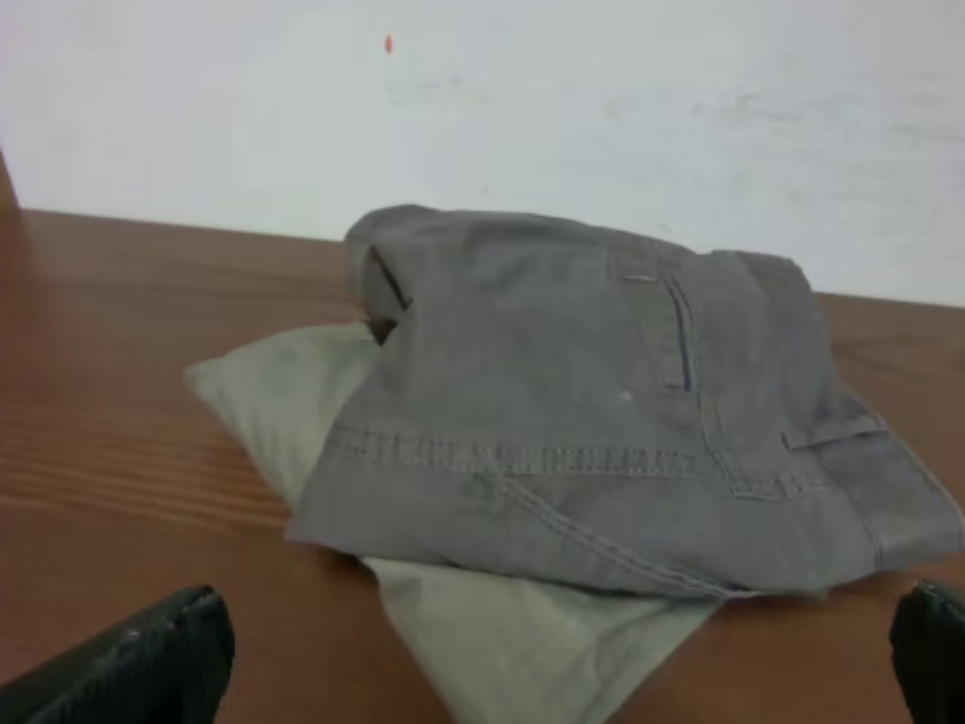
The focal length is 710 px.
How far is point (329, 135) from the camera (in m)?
0.576
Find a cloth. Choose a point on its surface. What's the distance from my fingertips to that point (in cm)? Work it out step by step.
Where the fingertips would meet: at (559, 621), depth: about 9.5 cm
Cloth: at (600, 435), depth: about 25.7 cm
Ahead = object depth - fingertip depth = 25.7 - 9.5 = 16.2 cm
Right of the fingertips: about 1.4 cm
Down from the fingertips: about -1.0 cm
Total distance = sqrt(ahead^2 + right^2 + down^2) = sqrt(16.2^2 + 1.4^2 + (-1.0)^2) = 16.3 cm
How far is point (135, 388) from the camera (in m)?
0.417
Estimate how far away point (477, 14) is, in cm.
52.2
